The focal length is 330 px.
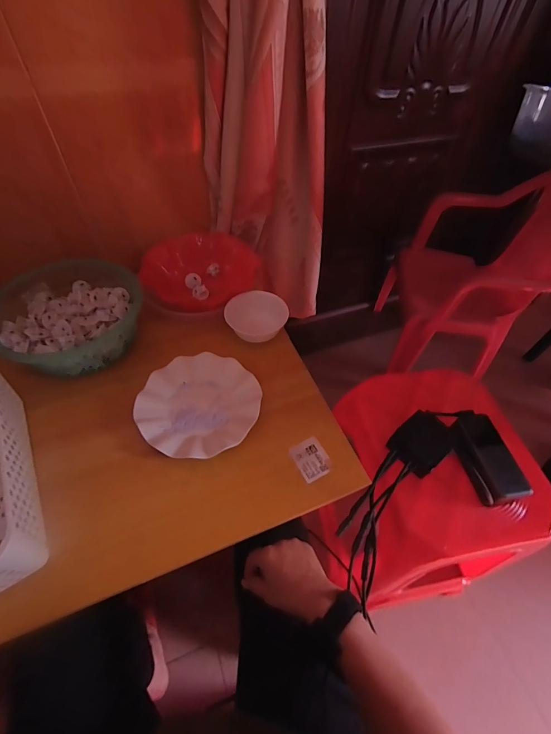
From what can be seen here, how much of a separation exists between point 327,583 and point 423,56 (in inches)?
44.30

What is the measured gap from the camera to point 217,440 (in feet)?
1.615

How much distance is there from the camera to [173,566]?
1.348 feet

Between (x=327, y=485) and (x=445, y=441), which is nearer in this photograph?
(x=327, y=485)

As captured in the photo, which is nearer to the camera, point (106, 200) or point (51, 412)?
point (51, 412)

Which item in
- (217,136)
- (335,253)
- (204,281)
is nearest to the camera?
(217,136)

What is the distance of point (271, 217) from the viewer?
710 mm

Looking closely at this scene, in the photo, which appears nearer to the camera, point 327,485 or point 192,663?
point 327,485

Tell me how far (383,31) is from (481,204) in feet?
1.971

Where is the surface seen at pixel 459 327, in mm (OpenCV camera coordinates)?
(592, -129, 1077)

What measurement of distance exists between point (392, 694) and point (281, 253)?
774mm

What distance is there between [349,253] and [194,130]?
2.350ft

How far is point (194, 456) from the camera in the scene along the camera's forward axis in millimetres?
470

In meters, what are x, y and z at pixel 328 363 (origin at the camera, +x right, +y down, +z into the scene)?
(0.198, -0.011, 1.244)

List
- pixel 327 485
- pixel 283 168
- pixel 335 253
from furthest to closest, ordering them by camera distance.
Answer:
pixel 335 253 → pixel 283 168 → pixel 327 485

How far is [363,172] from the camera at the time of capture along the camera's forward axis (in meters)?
0.988

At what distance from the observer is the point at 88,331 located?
1.849ft

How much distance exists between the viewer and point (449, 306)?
87.7 centimetres

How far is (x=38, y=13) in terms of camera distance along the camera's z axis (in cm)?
44.5

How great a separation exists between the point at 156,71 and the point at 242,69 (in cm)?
17.6

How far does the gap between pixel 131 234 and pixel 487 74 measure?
40.23 inches

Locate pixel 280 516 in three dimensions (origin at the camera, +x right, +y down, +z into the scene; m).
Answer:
(0.006, 0.205, 0.458)

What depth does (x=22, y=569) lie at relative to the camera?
369mm
